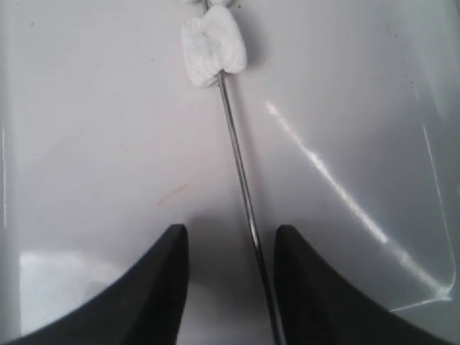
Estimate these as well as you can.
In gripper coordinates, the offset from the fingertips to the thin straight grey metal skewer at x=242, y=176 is 0.3cm to the right, 1.9cm up and 1.9cm forward.
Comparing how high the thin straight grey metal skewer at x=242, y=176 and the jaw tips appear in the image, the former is higher.
